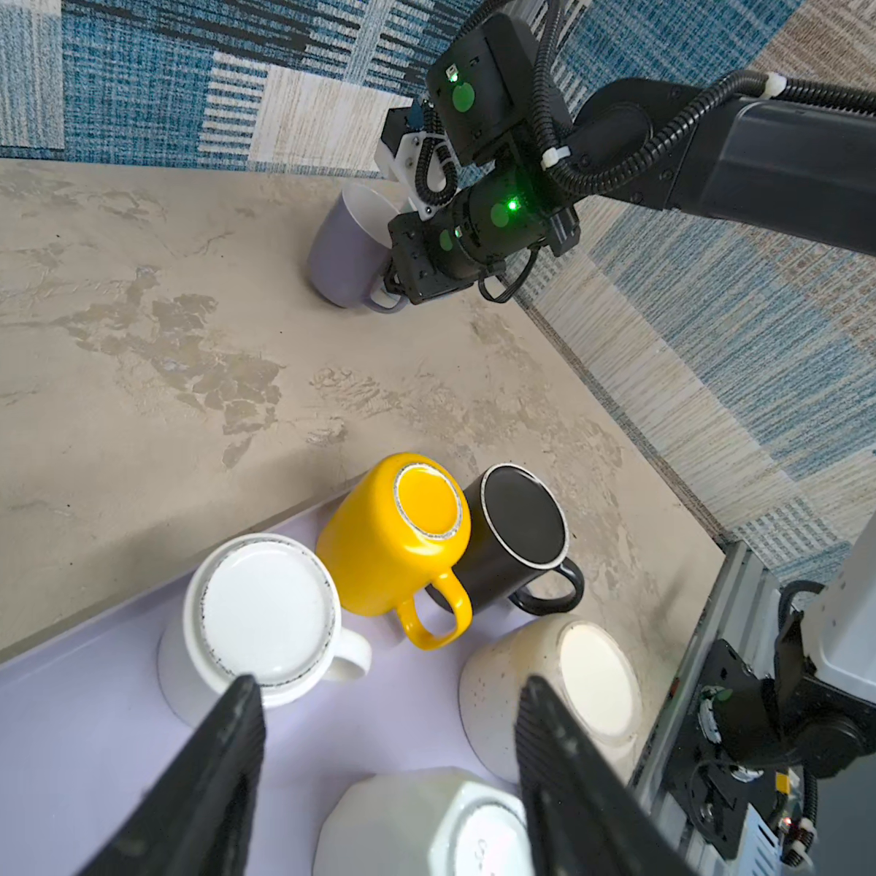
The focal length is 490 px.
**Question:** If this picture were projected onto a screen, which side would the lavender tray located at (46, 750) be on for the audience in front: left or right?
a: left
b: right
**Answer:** a: left

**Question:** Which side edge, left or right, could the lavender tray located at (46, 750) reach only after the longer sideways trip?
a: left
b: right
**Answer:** b: right

